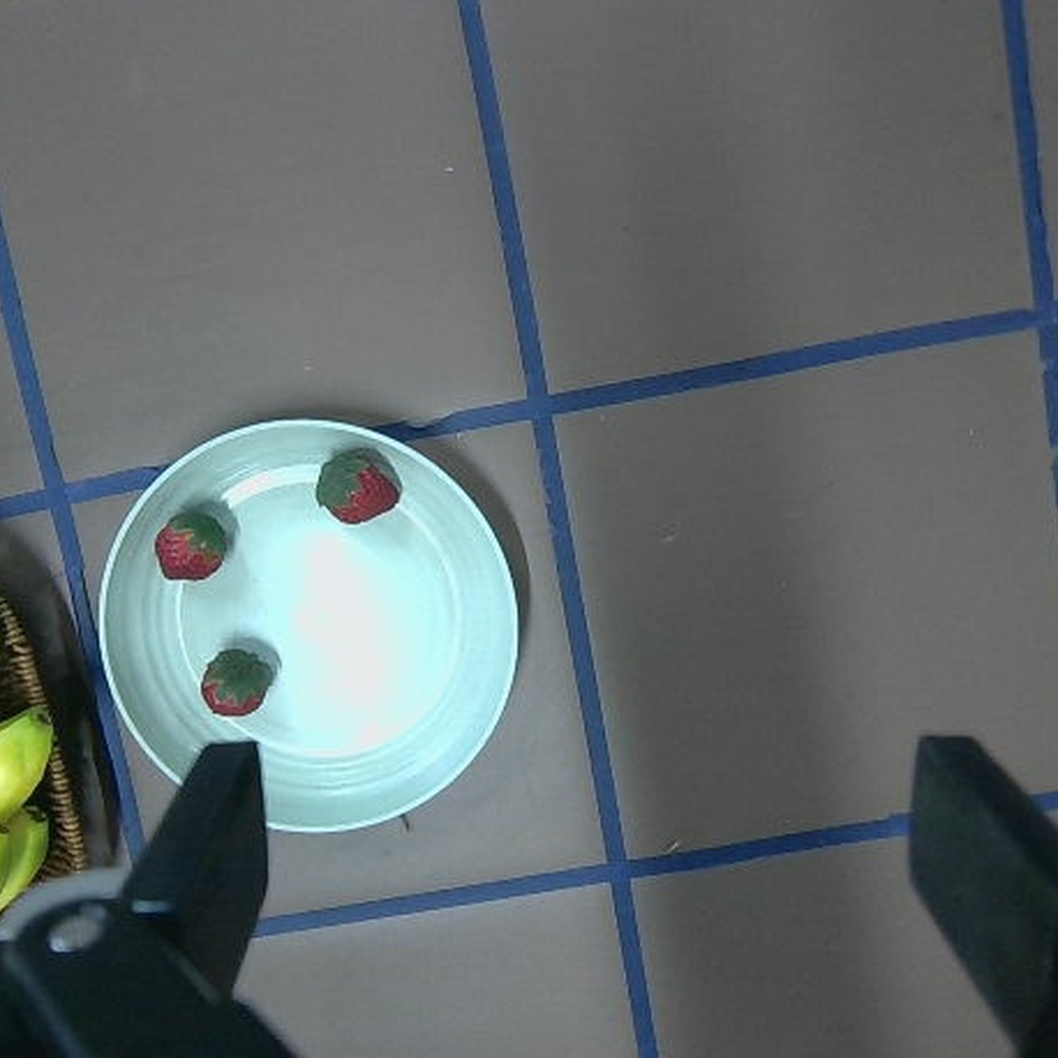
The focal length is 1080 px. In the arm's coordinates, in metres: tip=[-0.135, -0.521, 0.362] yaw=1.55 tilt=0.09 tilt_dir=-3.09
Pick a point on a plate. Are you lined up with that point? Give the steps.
Plate: pixel (386, 654)
Where the gripper would land: (556, 495)
Offset right in the image: about -0.084 m
Offset up in the image: about -0.077 m
Image right, in the arm's axes = (cos(yaw), sin(yaw)) = (cos(1.55), sin(1.55)) = (0.021, 1.000)
Image up, in the arm's axes = (-sin(yaw), cos(yaw)) = (-1.000, 0.021)
Move = offset right * image right + offset up * image up = -0.084 * (0.021, 1.000) + (-0.077) * (-1.000, 0.021) = (0.075, -0.086) m
Goal = tip + move = (-0.135, -0.521) + (0.075, -0.086) = (-0.060, -0.607) m
Distance to move = sqrt(0.075^2 + (-0.086)^2) = 0.114 m
Lined up (within 0.02 m)? 0.114 >= 0.02, so no
